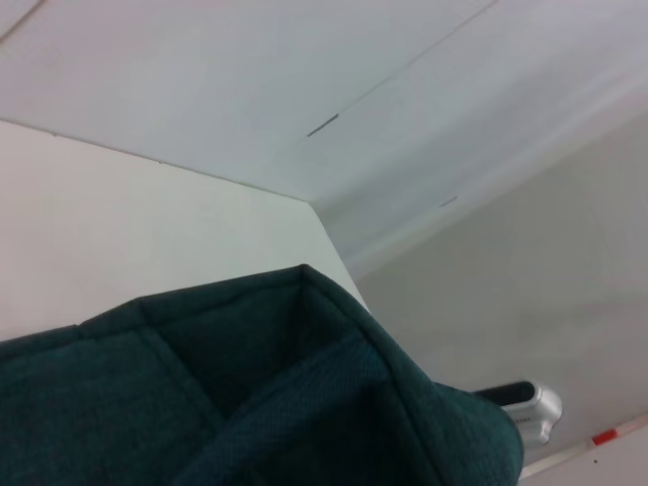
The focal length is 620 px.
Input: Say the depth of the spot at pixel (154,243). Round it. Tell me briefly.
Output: 21in, roughly.
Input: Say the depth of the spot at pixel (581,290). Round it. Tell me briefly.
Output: 61in, roughly.
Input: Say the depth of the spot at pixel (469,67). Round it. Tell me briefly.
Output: 29in, roughly.
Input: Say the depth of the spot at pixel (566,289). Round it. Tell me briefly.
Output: 61in, roughly.
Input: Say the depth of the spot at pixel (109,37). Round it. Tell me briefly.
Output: 16in, roughly.
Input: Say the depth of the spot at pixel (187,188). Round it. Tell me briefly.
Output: 25in, roughly.
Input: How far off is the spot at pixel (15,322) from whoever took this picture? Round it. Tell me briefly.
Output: 14in from the camera.
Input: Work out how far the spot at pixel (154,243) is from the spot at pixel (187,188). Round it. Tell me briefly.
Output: Roughly 5in in a straight line.
